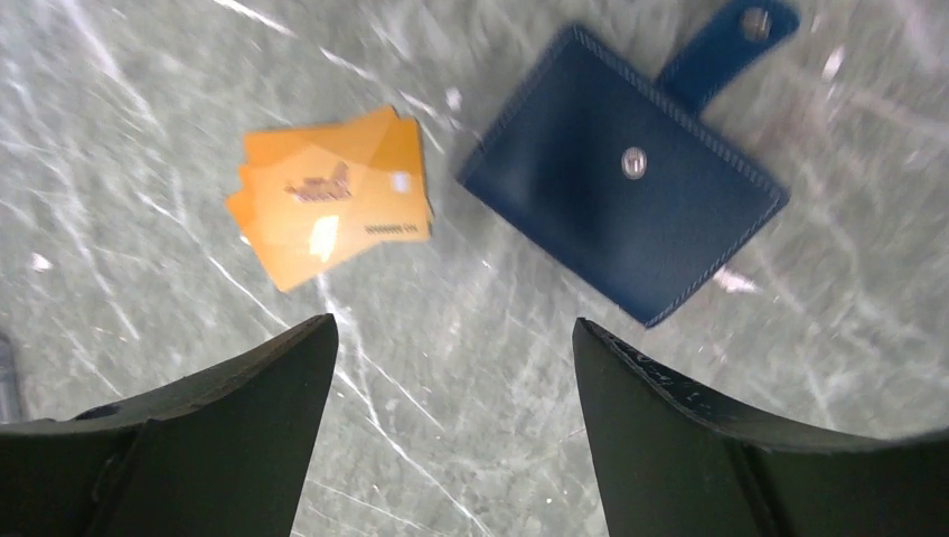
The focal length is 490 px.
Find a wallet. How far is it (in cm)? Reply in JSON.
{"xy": [601, 168], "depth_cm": 18.9}
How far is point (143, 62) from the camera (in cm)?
22.6
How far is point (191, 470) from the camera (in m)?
0.07
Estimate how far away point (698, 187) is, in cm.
18.4
